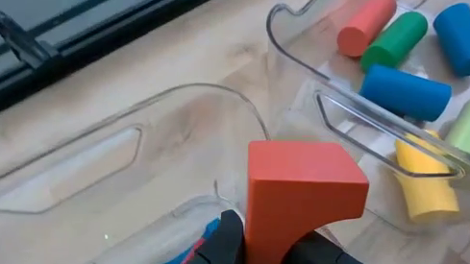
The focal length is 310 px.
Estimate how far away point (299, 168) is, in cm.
8.5
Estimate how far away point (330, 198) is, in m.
0.079
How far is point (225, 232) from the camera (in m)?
0.087
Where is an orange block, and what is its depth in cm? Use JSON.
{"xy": [362, 28], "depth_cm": 26.9}
